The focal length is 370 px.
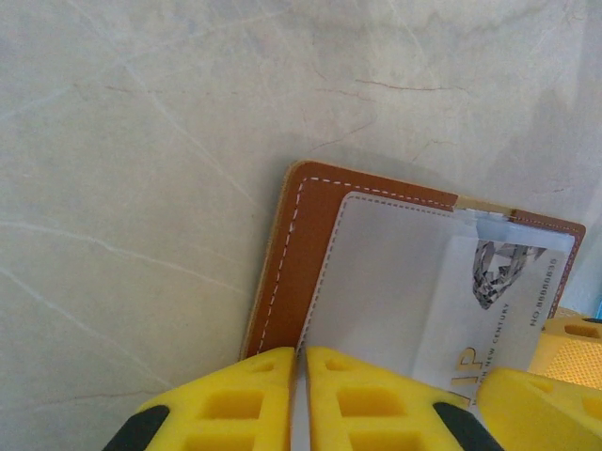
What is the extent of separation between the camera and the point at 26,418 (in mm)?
67

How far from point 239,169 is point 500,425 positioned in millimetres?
105

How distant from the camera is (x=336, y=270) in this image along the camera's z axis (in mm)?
91

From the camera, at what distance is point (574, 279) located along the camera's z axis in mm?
194

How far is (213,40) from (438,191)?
2.77 inches

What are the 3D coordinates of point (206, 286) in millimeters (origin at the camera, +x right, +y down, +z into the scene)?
(-19, 13, 80)

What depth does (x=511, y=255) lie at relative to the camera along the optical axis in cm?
12.8

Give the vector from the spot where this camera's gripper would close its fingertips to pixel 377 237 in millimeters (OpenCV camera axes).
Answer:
(20, -32, 3)

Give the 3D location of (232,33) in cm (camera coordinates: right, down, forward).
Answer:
(-1.2, -3.7, 7.0)

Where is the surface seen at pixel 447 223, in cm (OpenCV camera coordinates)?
(4.5, -0.1, 10.8)

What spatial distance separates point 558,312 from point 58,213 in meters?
0.19

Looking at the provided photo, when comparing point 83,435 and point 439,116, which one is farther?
point 439,116

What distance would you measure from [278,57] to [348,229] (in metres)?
0.04

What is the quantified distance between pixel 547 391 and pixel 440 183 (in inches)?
2.60

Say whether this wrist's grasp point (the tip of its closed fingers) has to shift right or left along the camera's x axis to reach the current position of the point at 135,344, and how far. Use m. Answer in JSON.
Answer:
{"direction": "left", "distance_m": 0.033}

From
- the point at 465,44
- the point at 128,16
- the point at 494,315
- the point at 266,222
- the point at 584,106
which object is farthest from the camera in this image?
the point at 584,106

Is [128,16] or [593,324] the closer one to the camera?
[128,16]

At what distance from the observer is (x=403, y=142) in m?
0.10

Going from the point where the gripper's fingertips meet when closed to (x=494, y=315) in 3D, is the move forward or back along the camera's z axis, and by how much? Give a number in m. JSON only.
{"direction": "forward", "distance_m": 0.035}

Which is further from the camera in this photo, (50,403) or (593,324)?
(593,324)

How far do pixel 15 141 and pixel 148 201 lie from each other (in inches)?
0.86

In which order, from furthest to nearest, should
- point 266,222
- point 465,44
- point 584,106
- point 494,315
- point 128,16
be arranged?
point 584,106 → point 494,315 → point 465,44 → point 266,222 → point 128,16

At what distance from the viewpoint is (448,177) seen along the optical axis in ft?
0.38

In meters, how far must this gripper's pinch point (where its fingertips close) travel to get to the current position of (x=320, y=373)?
0.02

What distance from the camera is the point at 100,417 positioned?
7.4 cm

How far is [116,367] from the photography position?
0.240 ft

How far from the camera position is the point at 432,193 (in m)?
0.10
